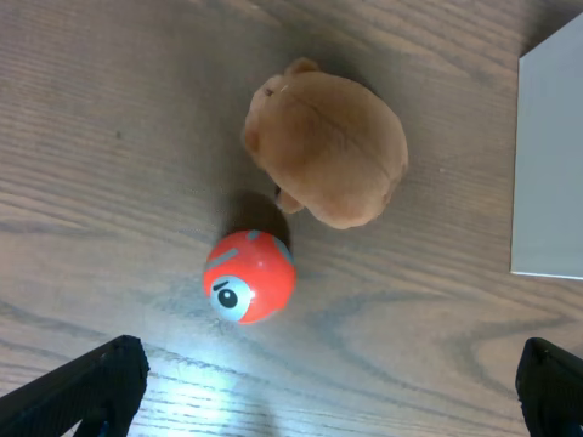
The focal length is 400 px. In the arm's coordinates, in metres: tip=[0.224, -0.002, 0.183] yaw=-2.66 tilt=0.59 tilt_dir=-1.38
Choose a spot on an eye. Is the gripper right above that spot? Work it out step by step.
Eye: pixel (230, 296)
Spot straight below the gripper: (278, 300)
Gap right in the image ≈ -0.027 m
Gap up in the image ≈ 0.002 m
Image right, in the arm's axes = (cos(yaw), sin(yaw)) = (cos(-2.66), sin(-2.66)) = (-0.886, -0.463)
Image up, in the arm's axes = (-sin(yaw), cos(yaw)) = (0.463, -0.886)
Move = gap right × image right + gap up × image up = -0.027 × (-0.886, -0.463) + 0.002 × (0.463, -0.886) = (0.025, 0.011) m
Target = tip + move = (0.224, -0.002) + (0.025, 0.011) = (0.249, 0.009) m
Length of the move = √(0.025² + 0.011²) = 0.027 m
Lined up (within 0.02 m)? 0.027 ≥ 0.02, so no
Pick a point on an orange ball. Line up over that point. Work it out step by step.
Orange ball: pixel (248, 279)
Spot straight below the gripper: (278, 300)
Gap right in the image ≈ -0.017 m
Gap up in the image ≈ 0.012 m
Image right, in the arm's axes = (cos(yaw), sin(yaw)) = (cos(-2.66), sin(-2.66)) = (-0.886, -0.463)
Image up, in the arm's axes = (-sin(yaw), cos(yaw)) = (0.463, -0.886)
Move = gap right × image right + gap up × image up = -0.017 × (-0.886, -0.463) + 0.012 × (0.463, -0.886) = (0.021, -0.003) m
Target = tip + move = (0.224, -0.002) + (0.021, -0.003) = (0.245, -0.005) m
Length of the move = √(0.021² + (-0.003)²) = 0.021 m
Lined up before moving (within 0.02 m)? 0.021 ≥ 0.02, so no
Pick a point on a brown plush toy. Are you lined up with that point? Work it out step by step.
Brown plush toy: pixel (324, 132)
Spot straight below the gripper: (278, 300)
Gap right in the image ≈ 0.023 m
Gap up in the image ≈ 0.095 m
Image right, in the arm's axes = (cos(yaw), sin(yaw)) = (cos(-2.66), sin(-2.66)) = (-0.886, -0.463)
Image up, in the arm's axes = (-sin(yaw), cos(yaw)) = (0.463, -0.886)
Move = gap right × image right + gap up × image up = 0.023 × (-0.886, -0.463) + 0.095 × (0.463, -0.886) = (0.024, -0.095) m
Target = tip + move = (0.224, -0.002) + (0.024, -0.095) = (0.248, -0.097) m
Length of the move = √(0.024² + (-0.095)²) = 0.098 m
Lined up (within 0.02 m)? 0.098 ≥ 0.02, so no
